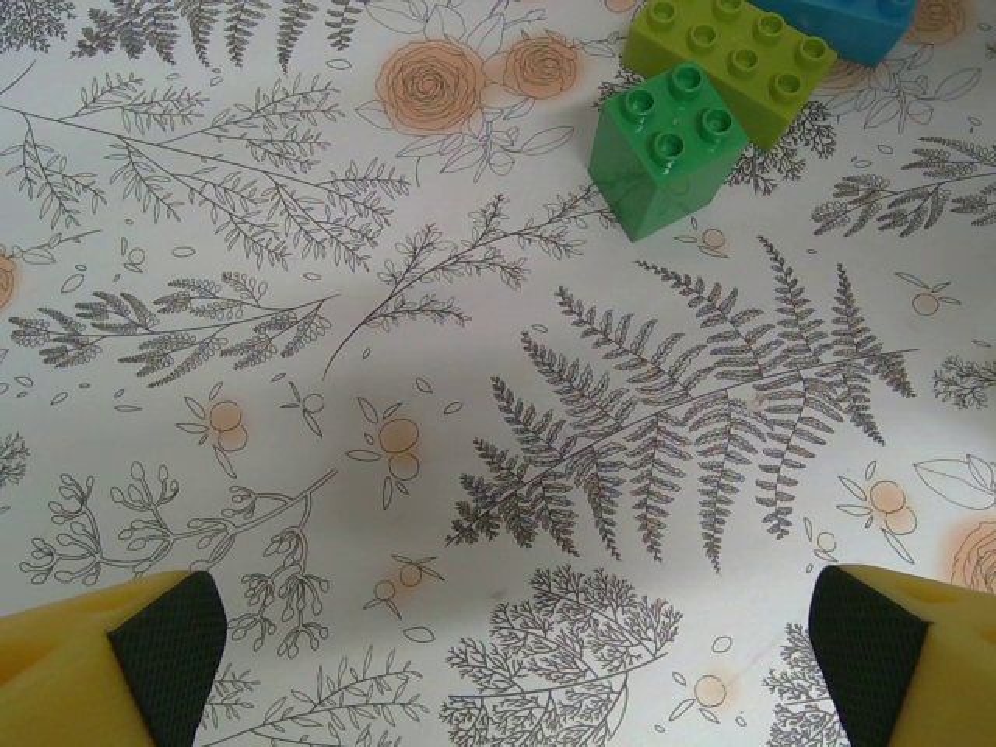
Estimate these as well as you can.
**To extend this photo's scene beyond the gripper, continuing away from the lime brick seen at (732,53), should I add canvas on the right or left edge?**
left

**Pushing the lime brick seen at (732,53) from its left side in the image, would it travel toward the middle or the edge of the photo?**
the edge

